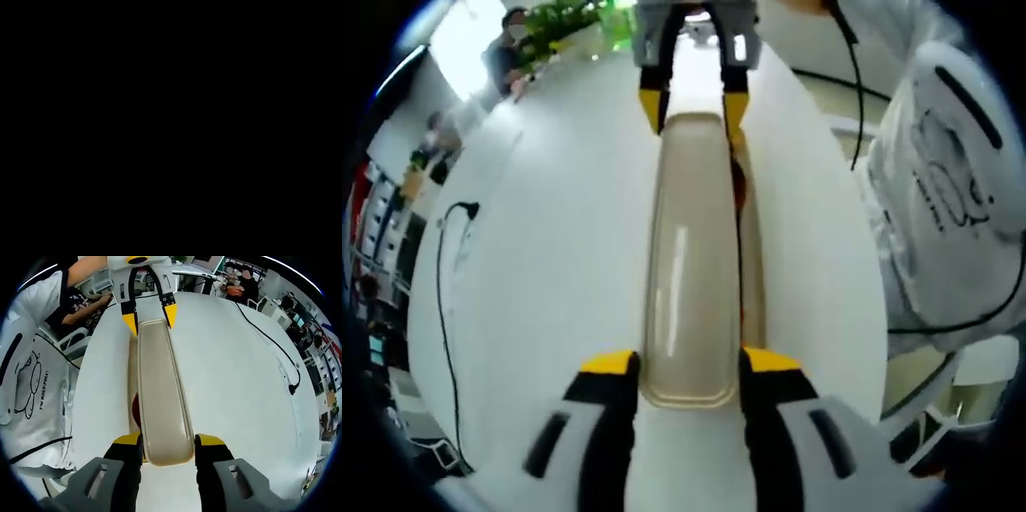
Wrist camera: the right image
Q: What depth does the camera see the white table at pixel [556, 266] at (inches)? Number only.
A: 7.8
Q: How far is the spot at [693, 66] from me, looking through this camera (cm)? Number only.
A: 32.2
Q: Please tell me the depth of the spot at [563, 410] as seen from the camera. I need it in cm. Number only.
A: 5.5
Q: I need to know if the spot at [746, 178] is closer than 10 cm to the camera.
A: no
